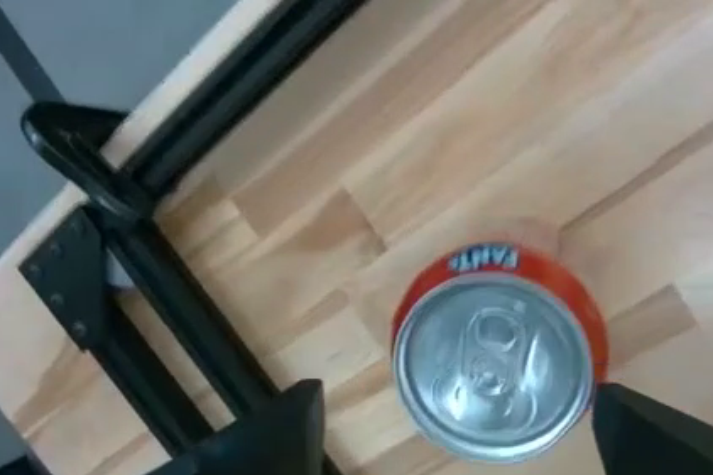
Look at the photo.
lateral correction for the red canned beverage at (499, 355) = right
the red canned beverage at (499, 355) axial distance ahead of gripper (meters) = 0.071
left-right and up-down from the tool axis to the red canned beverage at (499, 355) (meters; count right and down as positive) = (0.019, 0.022)
